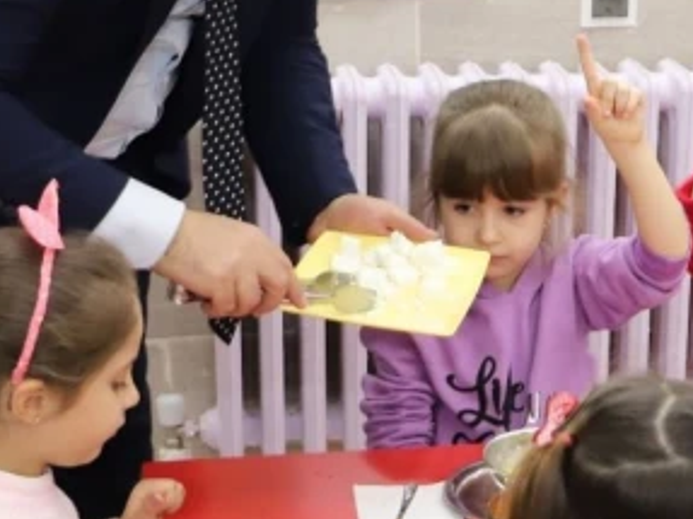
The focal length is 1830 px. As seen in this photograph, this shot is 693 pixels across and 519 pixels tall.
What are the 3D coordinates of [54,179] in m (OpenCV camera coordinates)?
(-0.31, -0.08, 2.00)

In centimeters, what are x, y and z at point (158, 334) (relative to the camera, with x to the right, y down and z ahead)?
(-34, 13, 332)

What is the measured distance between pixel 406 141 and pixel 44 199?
4.14 feet

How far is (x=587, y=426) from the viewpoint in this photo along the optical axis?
1.53 meters

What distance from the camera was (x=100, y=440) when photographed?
6.27ft

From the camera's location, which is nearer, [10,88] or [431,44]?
[10,88]

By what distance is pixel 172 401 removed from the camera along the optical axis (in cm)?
331

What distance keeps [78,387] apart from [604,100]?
87 centimetres

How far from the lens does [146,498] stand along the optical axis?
2046 millimetres

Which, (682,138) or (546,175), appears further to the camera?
(682,138)

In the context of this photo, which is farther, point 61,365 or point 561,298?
point 561,298

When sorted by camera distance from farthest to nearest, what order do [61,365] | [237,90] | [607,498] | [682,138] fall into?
[682,138] → [237,90] → [61,365] → [607,498]

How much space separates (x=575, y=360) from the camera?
2576 mm

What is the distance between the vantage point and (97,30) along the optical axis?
2130 mm

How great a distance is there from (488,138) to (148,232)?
2.04 feet

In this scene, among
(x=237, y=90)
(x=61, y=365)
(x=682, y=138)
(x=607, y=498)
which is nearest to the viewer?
(x=607, y=498)

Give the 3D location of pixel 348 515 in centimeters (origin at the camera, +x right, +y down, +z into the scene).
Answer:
(0, 29, 207)

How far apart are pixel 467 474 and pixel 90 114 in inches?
24.1

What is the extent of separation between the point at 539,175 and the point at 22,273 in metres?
0.87

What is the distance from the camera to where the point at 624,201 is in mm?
3228

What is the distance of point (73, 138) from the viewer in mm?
2198

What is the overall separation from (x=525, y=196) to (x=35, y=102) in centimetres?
70

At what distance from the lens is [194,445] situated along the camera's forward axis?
3421 mm
